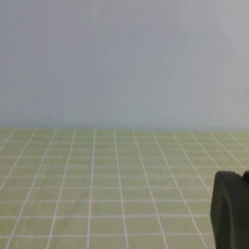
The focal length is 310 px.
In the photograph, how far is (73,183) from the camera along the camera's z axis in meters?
0.55

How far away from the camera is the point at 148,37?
739 mm

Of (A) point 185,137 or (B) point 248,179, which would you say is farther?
(A) point 185,137

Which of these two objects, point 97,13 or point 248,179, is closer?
point 248,179

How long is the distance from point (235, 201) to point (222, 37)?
728 millimetres

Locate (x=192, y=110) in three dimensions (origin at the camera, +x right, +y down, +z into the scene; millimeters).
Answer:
(177, -37, 819)

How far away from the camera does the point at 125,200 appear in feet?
1.65

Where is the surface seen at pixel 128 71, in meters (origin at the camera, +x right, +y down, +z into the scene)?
(0.009, -0.129, 0.768)

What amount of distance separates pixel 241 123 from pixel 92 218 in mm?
543

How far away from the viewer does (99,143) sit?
2.404 feet

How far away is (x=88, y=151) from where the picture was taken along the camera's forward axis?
687mm

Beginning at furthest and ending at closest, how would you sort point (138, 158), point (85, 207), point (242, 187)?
point (138, 158) > point (85, 207) > point (242, 187)

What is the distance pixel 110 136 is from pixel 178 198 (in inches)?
12.13

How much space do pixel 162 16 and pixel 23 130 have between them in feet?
1.44

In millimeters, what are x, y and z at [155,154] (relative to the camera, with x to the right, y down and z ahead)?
(68, 65, 683)

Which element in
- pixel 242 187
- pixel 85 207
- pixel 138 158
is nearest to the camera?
pixel 242 187

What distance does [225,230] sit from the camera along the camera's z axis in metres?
0.10

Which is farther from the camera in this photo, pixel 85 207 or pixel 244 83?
pixel 244 83

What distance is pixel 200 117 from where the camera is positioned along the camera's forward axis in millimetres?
828

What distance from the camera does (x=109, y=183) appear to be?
55.3 centimetres

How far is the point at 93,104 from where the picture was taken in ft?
2.62

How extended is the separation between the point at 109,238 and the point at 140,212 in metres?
0.08

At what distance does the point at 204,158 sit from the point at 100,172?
9.08 inches
